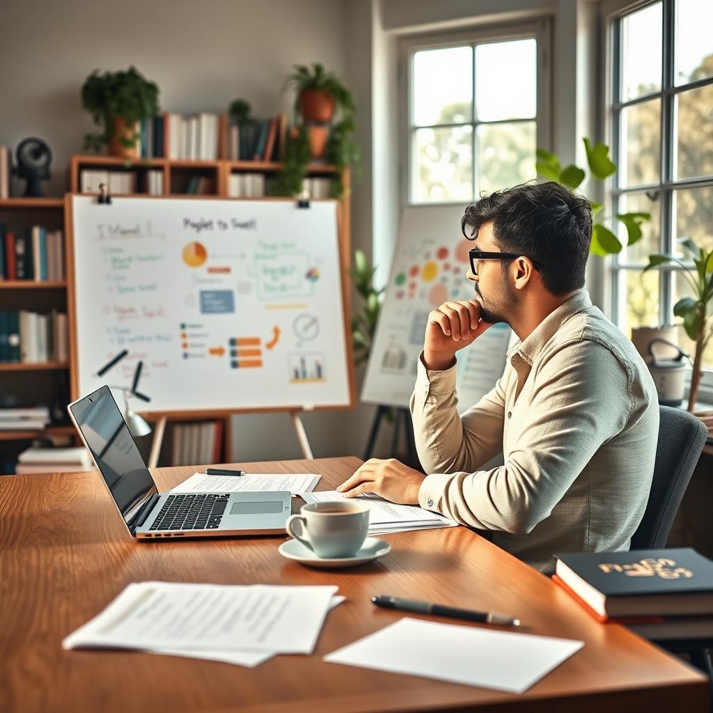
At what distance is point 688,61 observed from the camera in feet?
10.3

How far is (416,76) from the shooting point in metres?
4.33

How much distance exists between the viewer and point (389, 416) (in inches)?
165

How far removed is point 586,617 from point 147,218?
2.97m

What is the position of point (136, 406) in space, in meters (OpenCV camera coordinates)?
(-0.88, 0.20, 3.45)

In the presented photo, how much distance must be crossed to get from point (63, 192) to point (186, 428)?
1.32m

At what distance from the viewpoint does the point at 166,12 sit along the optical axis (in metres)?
4.31

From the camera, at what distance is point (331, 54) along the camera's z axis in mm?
4488

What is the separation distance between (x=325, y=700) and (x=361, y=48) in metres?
4.05

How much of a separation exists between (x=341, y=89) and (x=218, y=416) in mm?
1720

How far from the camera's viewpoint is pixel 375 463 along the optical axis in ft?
5.36

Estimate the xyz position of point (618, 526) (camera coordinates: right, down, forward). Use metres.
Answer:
(0.46, 0.30, 1.50)

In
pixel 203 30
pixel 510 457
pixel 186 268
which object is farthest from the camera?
pixel 203 30

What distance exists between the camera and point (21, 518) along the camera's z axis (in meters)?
1.53

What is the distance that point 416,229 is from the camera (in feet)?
12.7

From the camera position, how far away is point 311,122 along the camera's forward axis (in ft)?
14.2

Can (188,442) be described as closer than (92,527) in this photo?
No

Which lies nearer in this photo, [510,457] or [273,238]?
[510,457]

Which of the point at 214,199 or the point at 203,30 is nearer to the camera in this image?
the point at 214,199

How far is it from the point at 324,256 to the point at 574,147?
116 cm

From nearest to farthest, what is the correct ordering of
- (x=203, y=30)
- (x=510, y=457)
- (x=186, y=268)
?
(x=510, y=457), (x=186, y=268), (x=203, y=30)

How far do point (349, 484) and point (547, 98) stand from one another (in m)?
2.86

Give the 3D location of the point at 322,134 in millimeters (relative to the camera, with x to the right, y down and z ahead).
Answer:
(-173, -1119, 4316)
